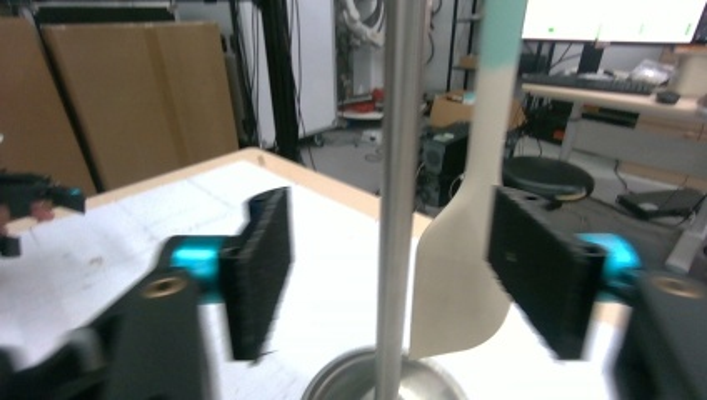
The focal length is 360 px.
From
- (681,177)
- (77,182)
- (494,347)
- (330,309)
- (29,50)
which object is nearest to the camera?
(494,347)

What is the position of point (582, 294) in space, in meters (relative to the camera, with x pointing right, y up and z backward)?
(0.043, -0.018, -0.068)

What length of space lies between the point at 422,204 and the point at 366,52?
176.3 cm

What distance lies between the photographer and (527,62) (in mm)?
2869

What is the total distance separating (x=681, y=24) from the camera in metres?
1.299

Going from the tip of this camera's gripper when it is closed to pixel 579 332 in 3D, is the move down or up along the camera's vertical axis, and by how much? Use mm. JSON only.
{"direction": "down", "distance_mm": 20}

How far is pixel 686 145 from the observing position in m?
1.473

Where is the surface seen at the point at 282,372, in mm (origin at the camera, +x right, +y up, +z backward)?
(-66, -162, -339)

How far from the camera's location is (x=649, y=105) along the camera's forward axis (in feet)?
3.780

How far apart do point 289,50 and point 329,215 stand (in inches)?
43.73

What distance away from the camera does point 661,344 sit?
0.162 ft

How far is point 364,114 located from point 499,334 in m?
2.842

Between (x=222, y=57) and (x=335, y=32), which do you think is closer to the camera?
(x=222, y=57)

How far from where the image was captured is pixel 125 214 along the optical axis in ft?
2.026

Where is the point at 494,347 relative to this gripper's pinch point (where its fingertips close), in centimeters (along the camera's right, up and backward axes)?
(13.1, -14.0, -24.5)

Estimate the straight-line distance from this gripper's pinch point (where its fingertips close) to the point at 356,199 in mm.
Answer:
535

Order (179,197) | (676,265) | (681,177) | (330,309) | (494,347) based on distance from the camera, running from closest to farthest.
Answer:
(494,347), (330,309), (179,197), (676,265), (681,177)

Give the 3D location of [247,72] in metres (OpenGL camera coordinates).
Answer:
(-0.463, 0.559, -1.590)

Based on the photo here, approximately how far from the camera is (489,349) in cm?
35.6

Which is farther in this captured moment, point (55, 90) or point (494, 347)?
point (55, 90)

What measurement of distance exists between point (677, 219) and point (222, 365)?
224.1cm

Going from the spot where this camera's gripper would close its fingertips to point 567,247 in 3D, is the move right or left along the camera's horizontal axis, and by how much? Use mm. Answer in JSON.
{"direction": "right", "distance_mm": 32}

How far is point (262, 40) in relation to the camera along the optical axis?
152.9 centimetres

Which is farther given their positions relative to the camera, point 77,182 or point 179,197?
point 77,182

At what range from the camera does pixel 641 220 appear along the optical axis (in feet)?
5.861

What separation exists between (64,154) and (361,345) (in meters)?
1.901

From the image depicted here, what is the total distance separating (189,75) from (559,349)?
2.167 meters
